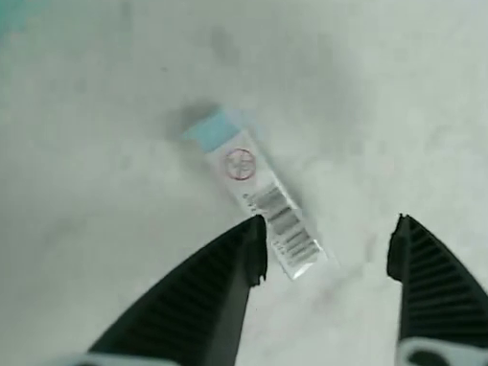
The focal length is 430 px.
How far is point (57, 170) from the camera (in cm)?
16.3
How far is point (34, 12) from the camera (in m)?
0.153
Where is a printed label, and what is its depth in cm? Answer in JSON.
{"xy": [256, 194], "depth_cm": 15.9}
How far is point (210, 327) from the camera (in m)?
0.090
